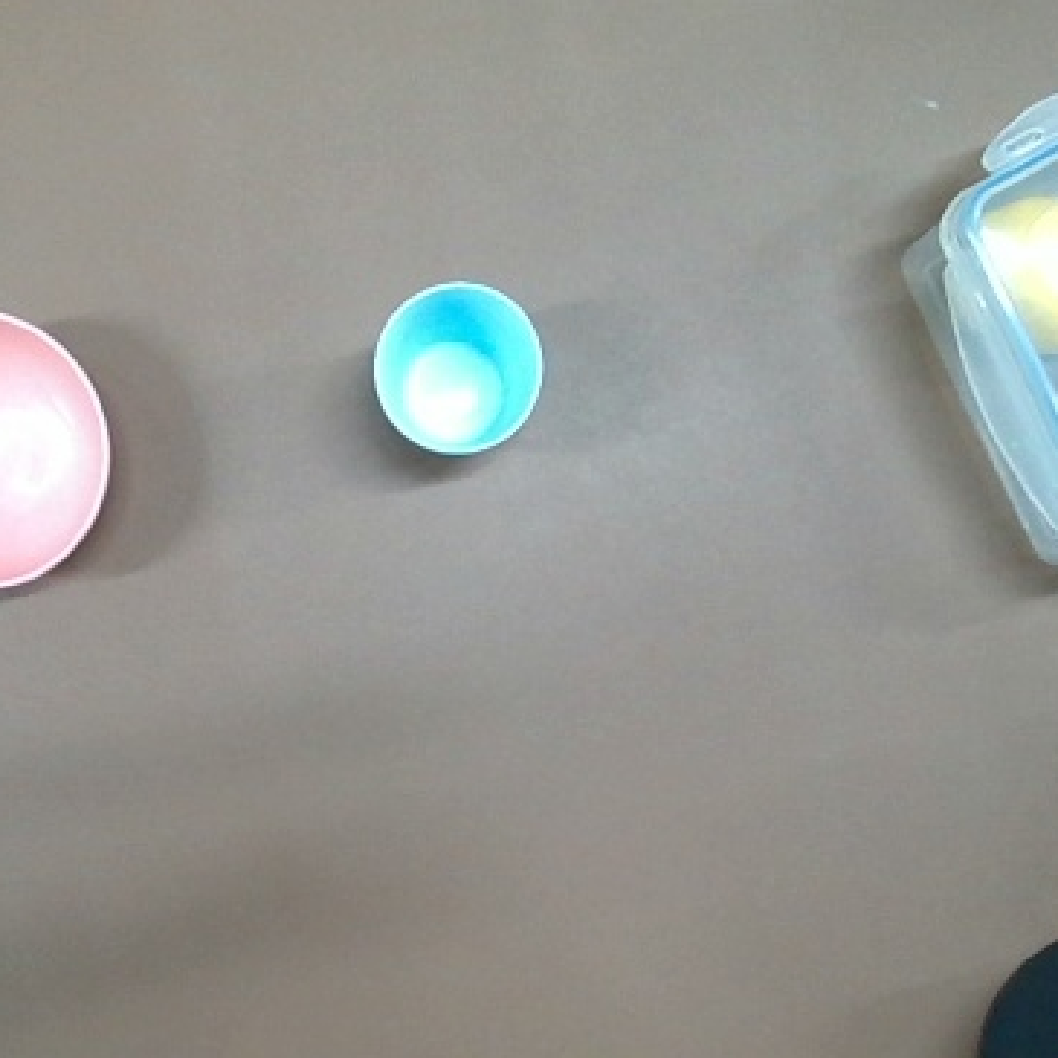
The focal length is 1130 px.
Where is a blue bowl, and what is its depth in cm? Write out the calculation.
Pixel: (456, 369)
Endpoints: (375, 369), (540, 369)
Apparent size = 540 - 375 = 165 px
Actual size ≈ 8.0 cm
Depth = focal length * actual size / apparent size = 1130 * 8.0 / 165 = 54.8 cm
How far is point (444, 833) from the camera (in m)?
0.614
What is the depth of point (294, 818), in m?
0.614
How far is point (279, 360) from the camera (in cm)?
58.4
